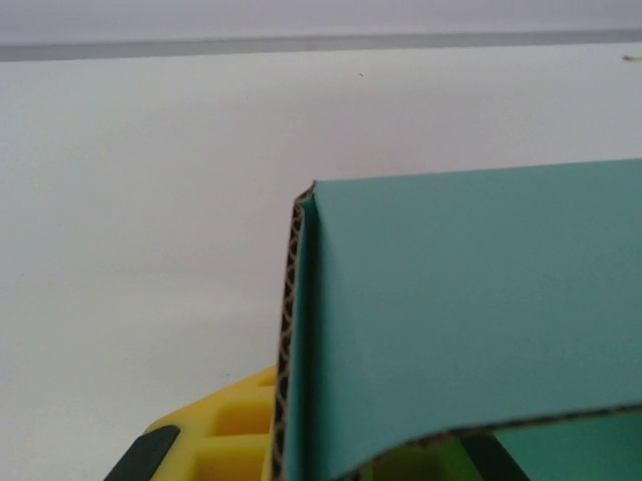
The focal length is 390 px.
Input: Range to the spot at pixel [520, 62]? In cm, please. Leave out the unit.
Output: 38.3
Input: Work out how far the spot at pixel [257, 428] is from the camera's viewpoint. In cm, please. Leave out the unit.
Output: 7.3
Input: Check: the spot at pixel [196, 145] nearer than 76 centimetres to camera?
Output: Yes.
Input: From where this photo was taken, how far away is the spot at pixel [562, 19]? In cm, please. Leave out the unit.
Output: 41.3
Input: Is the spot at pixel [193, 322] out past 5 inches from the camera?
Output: Yes.
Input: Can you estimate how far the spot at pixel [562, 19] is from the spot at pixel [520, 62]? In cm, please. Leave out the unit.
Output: 9.0
